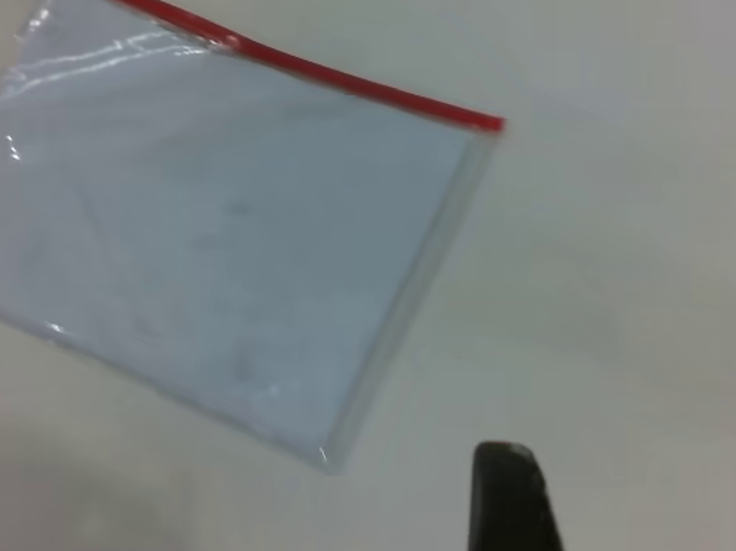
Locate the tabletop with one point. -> (x=667, y=268)
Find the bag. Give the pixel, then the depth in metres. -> (x=198, y=210), 0.54 meters
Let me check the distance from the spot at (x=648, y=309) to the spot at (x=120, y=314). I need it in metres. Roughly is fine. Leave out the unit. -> 0.29
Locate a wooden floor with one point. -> wooden floor not found
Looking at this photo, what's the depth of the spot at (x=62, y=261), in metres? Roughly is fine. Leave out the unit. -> 0.53
